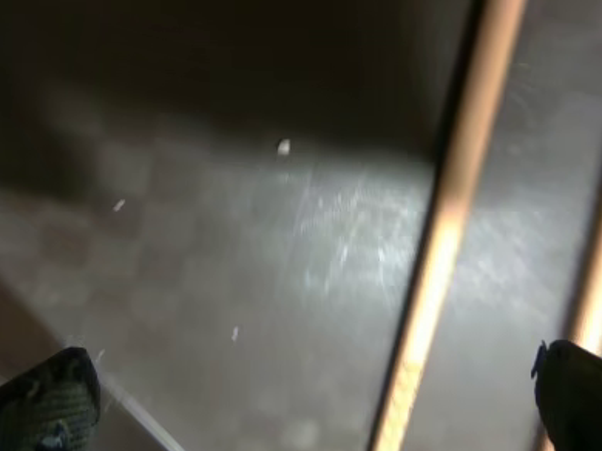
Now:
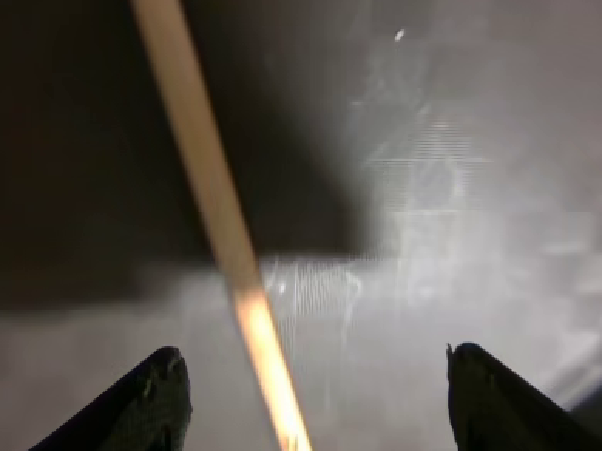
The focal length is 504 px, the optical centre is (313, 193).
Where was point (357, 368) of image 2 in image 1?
out of view
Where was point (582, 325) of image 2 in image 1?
out of view
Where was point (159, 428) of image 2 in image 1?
on the gripper
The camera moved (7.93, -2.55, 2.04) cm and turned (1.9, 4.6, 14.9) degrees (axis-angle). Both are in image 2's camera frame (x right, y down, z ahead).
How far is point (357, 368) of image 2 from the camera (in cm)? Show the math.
Same point in image 1: out of view, so can't triangulate
Depth ≈ 13.0 cm
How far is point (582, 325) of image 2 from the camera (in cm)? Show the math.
Same point in image 1: out of view, so can't triangulate
Depth ≈ 13.8 cm
